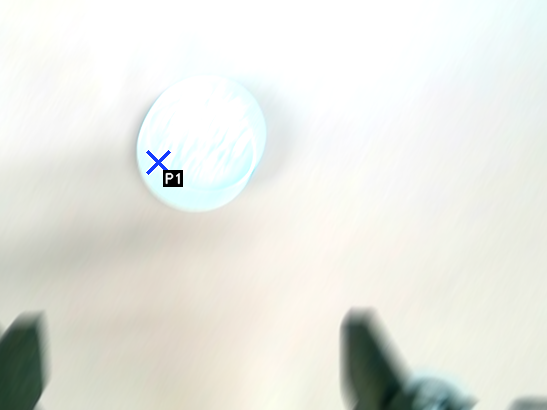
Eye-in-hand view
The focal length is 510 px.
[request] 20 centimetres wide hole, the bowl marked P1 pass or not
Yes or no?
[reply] Yes.
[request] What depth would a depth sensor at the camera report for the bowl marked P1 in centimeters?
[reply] 59.3 centimetres.
